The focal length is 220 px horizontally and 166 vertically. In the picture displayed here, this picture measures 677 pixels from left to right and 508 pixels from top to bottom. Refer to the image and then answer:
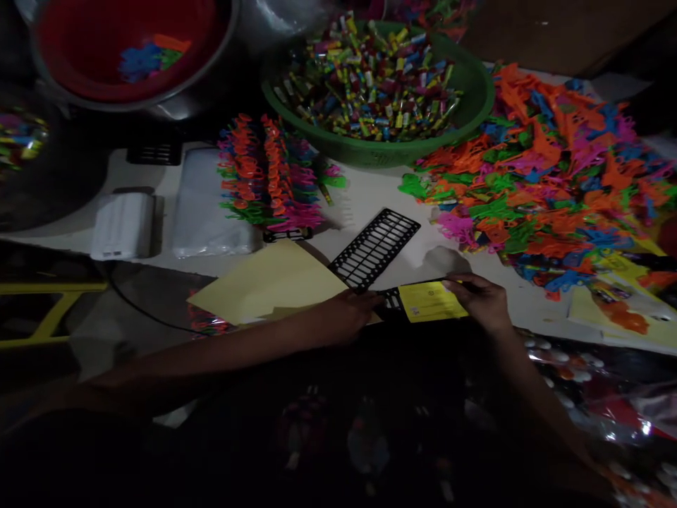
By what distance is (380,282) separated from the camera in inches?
14.91

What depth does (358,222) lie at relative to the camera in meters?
0.415

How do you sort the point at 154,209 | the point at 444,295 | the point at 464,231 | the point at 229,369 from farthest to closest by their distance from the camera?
1. the point at 154,209
2. the point at 464,231
3. the point at 444,295
4. the point at 229,369

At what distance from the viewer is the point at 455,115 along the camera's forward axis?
0.400 meters

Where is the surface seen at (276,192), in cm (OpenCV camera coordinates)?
(-7.7, -10.1, 28.7)

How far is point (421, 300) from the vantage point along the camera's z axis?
0.350m

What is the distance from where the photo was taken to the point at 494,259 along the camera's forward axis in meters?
0.384

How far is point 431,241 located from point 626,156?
0.456 meters

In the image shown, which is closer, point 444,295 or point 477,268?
point 444,295

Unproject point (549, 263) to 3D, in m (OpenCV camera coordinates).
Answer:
(0.369, 0.021, 0.360)

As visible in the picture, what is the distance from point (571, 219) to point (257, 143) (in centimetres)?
56.1

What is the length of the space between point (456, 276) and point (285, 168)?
0.318 metres

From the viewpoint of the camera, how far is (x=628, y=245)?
37.1 cm

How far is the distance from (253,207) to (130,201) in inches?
9.79

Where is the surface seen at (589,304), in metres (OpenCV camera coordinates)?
(0.443, 0.117, 0.357)

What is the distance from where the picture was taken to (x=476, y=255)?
1.270 feet

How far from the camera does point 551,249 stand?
0.336 metres

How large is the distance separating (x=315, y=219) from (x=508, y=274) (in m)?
0.361

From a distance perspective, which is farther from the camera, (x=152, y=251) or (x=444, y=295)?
(x=152, y=251)

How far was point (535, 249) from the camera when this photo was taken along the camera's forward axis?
336 millimetres

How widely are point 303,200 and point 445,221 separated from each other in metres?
0.256

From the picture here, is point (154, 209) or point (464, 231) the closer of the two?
point (464, 231)

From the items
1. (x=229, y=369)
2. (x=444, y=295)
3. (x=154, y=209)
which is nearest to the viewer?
(x=229, y=369)
